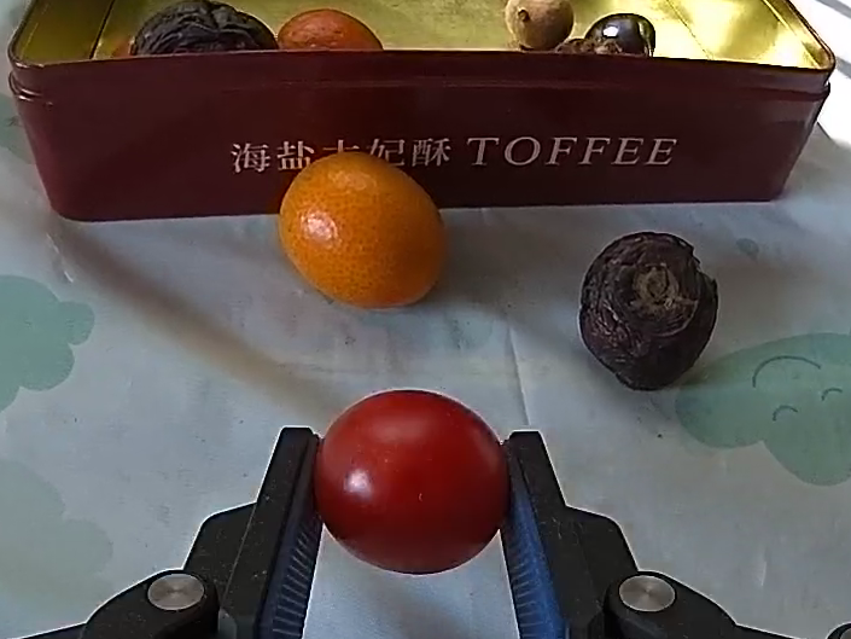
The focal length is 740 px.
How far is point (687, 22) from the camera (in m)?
0.289
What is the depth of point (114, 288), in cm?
17.9
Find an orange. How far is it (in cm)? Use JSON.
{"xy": [359, 227], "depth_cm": 16.2}
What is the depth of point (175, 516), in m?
0.142
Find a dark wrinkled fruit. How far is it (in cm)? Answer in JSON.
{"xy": [647, 308], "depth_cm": 16.4}
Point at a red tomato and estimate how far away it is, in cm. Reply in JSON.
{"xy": [413, 488], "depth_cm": 9.8}
